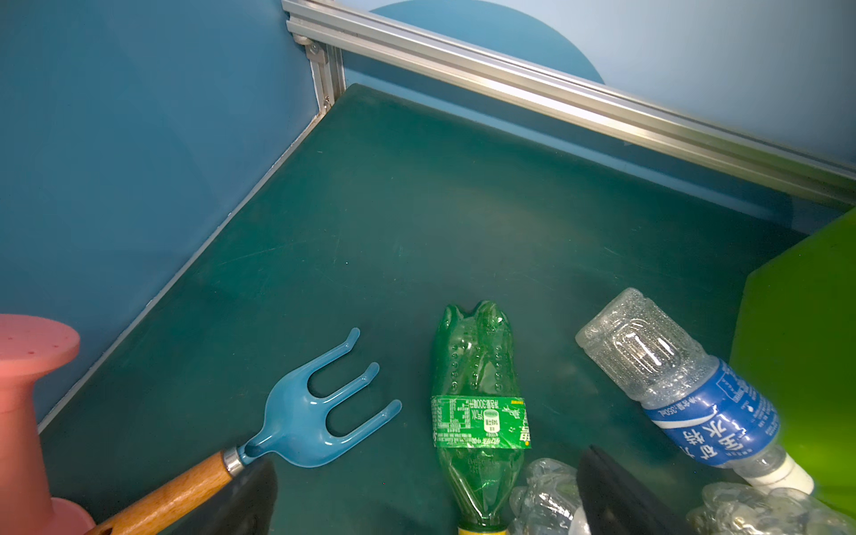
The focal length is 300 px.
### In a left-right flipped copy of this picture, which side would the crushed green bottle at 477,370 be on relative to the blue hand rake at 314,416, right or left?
left

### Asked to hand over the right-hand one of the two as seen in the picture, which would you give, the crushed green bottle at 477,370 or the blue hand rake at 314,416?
the crushed green bottle

